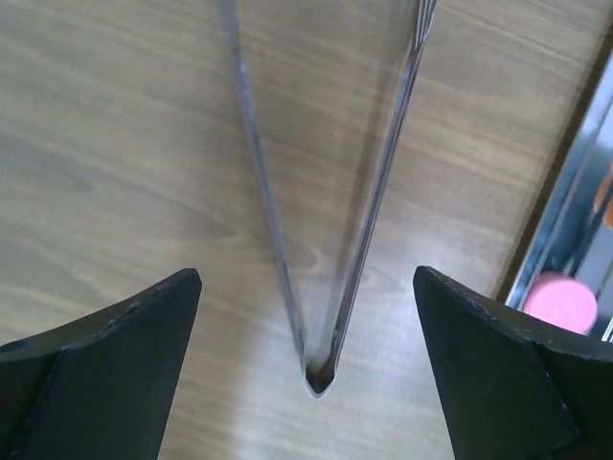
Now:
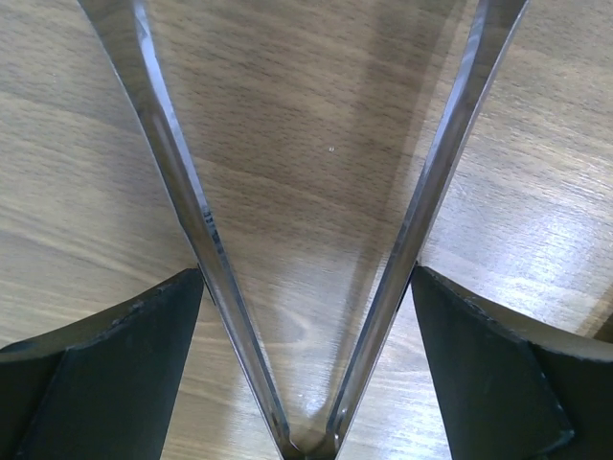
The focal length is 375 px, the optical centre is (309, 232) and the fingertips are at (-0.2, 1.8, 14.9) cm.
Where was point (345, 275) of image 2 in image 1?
[342, 216]
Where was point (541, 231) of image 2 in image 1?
[462, 186]
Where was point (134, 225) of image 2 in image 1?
[203, 174]
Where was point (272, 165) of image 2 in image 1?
[301, 141]
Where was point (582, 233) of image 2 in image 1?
[487, 188]
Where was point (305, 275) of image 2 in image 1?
[318, 217]
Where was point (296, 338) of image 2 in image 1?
[311, 266]
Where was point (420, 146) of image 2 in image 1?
[384, 132]
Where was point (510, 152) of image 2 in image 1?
[435, 137]
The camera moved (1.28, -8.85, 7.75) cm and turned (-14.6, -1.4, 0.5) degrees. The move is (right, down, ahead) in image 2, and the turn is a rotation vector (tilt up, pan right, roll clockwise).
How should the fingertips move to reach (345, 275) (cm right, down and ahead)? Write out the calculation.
In image 1: (342, 216)
Lens distortion: small
Corrected for the turn = (342, 216) rotated by (14.6, 1.4, -0.5) degrees = (352, 117)
Disparity in y = 117 - 275 = -158 px
Pixels from centre = 117 - 232 = -115 px
Depth = (focal length · move down - pixels from centre · move ahead) / disparity = (375 · (-8.85) - (-115) · 7.75) / (-158) = (-3318.75 - (-891.25)) / (-158) = -2427.5 / (-158) = 15.4 cm
Right of the camera = (x - centre x) · depth / focal length = (345 - 309) · 15.4 / 375 = 1.5 cm
Down from the camera = (y - centre y) · depth / focal length = (275 - 232) · 15.4 / 375 = 1.8 cm
From the fingertips = (right, down, depth) - fingertips = (1.5, 1.8, 15.4) - (-0.2, 1.8, 14.9) = (1.7, 0.0, 0.5) cm
Between the fingers? yes
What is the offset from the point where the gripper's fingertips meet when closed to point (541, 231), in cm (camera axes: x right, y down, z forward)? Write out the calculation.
In image 1: (462, 186)
Lens distortion: small
Corrected for the turn = (462, 186) rotated by (14.6, 1.4, -0.5) degrees = (483, 81)
Disparity in y = 81 - 231 = -150 px
Pixels from centre = 81 - 232 = -151 px
Depth = (focal length · move down - pixels from centre · move ahead) / disparity = (375 · (-8.85) - (-151) · 7.75) / (-150) = (-3318.75 - (-1170.25)) / (-150) = -2148.5 / (-150) = 14.3 cm
Right of the camera = (x - centre x) · depth / focal length = (541 - 309) · 14.3 / 375 = 8.8 cm
Down from the camera = (y - centre y) · depth / focal length = (231 - 232) · 14.3 / 375 = 0.0 cm
From the fingertips = (right, down, depth) - fingertips = (8.8, 0.0, 14.3) - (-0.2, 1.8, 14.9) = (9.0, -1.8, -0.6) cm
Between the fingers? no
